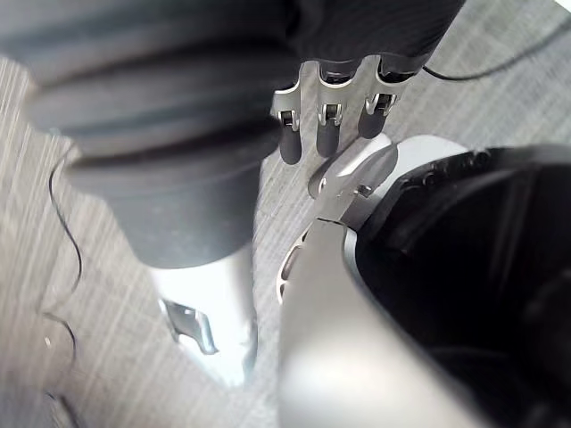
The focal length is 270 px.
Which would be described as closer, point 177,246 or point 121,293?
point 177,246

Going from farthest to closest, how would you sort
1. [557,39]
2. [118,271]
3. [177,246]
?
[118,271], [557,39], [177,246]

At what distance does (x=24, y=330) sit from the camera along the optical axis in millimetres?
878

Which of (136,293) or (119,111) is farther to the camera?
(136,293)

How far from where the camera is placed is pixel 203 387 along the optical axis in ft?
2.678

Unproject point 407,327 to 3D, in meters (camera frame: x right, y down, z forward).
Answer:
(0.056, 0.045, 0.118)

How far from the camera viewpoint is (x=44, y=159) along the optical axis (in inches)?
28.60

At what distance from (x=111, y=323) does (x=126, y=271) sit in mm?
185

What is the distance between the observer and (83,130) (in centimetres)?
5.3

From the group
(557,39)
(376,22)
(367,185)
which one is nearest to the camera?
(376,22)

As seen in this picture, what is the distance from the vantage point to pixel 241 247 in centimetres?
8.1

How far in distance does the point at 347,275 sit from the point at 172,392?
97.6 centimetres

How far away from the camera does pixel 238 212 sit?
72 mm

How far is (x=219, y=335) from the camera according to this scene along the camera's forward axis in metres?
0.109

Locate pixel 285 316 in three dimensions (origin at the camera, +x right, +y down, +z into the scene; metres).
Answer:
(0.002, 0.032, 0.095)

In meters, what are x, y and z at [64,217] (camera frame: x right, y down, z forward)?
(-0.600, -0.021, 0.756)

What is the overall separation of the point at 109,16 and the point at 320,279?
0.079 m

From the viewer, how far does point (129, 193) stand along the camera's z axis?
0.061 meters

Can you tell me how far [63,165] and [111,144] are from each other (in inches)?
34.20

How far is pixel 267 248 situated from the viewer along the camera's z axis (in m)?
0.686

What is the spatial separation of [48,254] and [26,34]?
97.8cm

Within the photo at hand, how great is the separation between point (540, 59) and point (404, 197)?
614 millimetres
